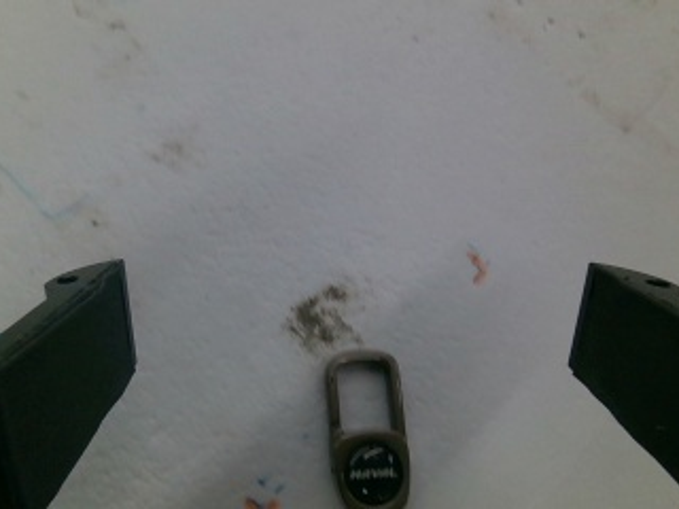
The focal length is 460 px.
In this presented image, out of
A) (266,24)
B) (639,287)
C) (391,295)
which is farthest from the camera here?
(266,24)

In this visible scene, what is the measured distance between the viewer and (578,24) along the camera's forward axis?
0.663 feet

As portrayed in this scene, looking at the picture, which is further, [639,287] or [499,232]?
[499,232]

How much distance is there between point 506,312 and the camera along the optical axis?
15.3 centimetres

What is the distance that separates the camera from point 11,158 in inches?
5.35

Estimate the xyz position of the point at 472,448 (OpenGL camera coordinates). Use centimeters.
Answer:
(3.9, -5.7, -13.7)

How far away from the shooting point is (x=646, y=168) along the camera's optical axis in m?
0.184

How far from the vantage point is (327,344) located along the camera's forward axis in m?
0.138

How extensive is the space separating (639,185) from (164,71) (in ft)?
0.588

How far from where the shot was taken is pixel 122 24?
0.158m

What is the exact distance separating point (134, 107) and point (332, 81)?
70 mm

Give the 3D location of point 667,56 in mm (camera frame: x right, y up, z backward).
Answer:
(139, 85, -206)

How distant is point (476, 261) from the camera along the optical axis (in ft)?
0.514

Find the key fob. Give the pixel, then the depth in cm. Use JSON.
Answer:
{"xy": [368, 429], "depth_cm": 12.8}

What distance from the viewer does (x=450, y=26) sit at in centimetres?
18.8

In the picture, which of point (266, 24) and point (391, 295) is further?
point (266, 24)

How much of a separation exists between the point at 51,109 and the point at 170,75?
0.040m

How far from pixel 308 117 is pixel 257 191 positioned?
34mm
